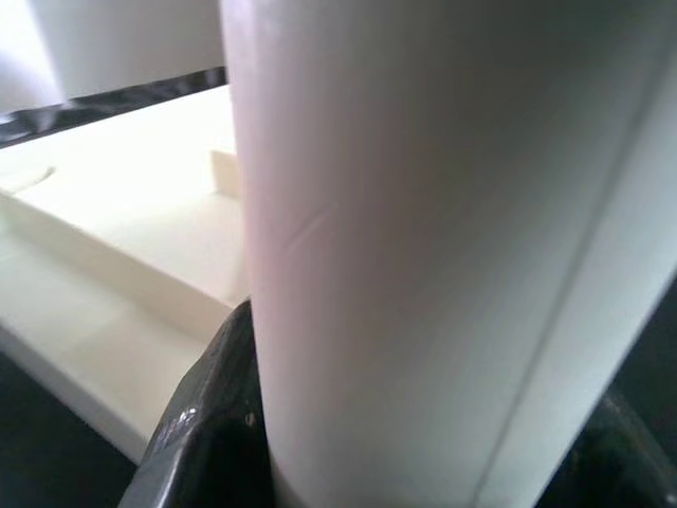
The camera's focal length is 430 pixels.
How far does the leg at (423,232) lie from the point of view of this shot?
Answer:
45 millimeters
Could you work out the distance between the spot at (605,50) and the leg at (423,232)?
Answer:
22 millimeters
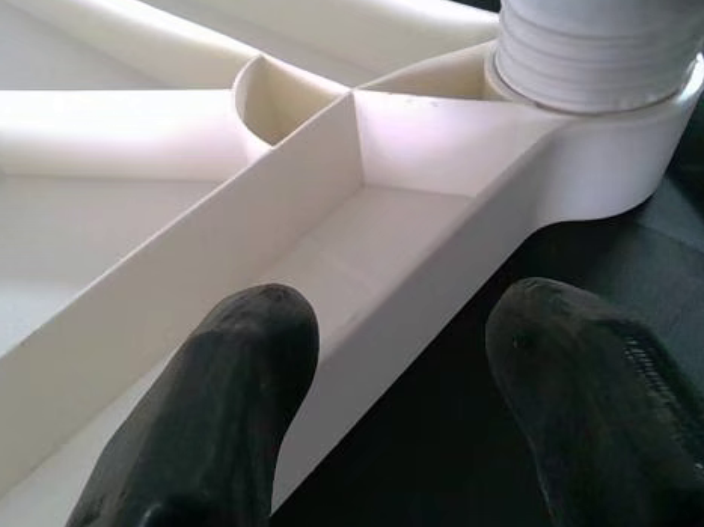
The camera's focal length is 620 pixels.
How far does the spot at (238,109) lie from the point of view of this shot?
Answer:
137 millimeters
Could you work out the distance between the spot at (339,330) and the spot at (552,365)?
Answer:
35 millimeters
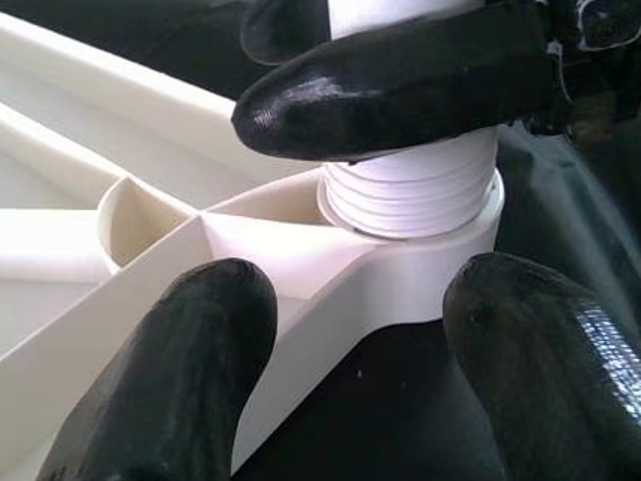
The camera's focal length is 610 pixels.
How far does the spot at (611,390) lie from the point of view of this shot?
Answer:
62 millimeters
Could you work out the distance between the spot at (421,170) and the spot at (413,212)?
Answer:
11 millimeters
